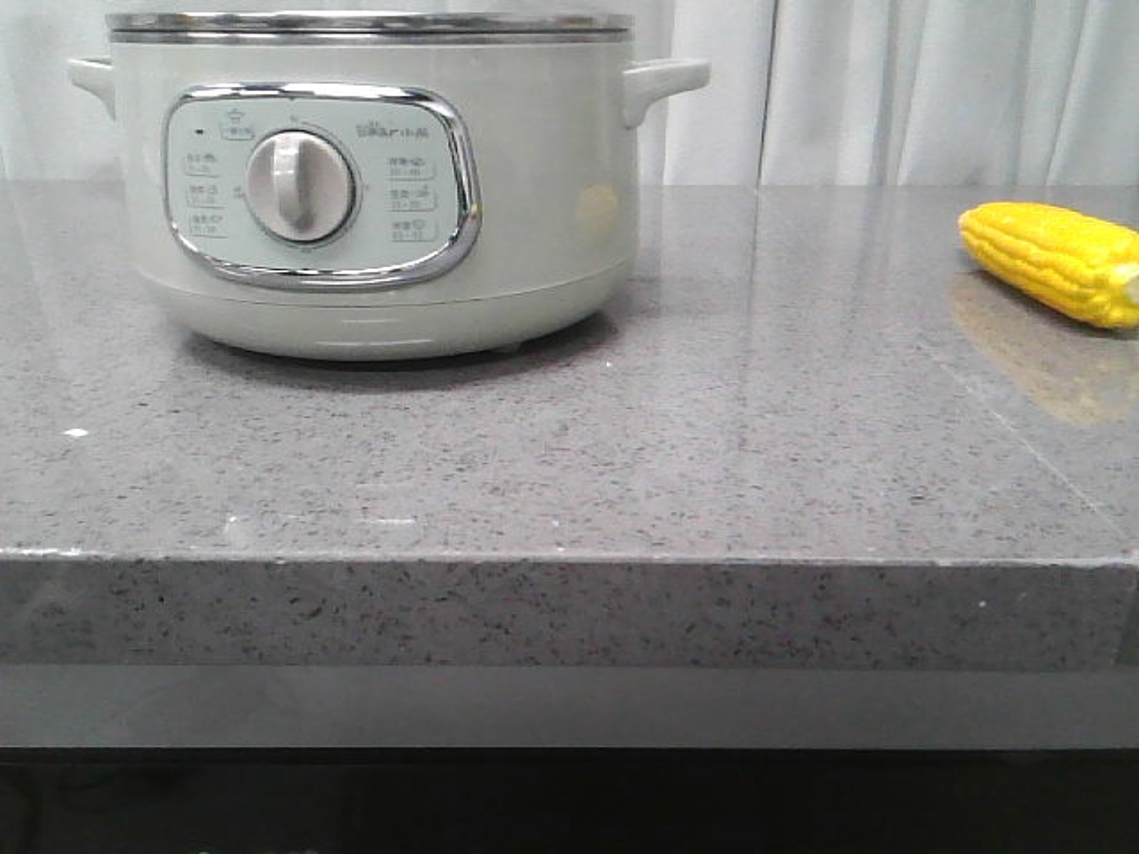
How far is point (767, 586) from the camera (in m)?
0.254
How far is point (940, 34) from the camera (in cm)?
77.7
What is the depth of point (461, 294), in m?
0.349
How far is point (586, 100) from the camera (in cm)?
36.0
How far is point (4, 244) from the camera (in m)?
0.872
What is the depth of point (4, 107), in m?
0.821
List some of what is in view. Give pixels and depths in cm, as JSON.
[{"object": "yellow corn cob", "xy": [1074, 264], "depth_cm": 41.8}, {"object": "pale green electric cooking pot", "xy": [310, 185], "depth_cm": 31.6}, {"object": "white curtain", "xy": [794, 93], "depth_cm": 80.1}]
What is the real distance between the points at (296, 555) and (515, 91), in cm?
19.3
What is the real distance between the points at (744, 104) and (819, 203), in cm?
12.3
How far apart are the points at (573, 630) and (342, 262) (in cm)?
16.3
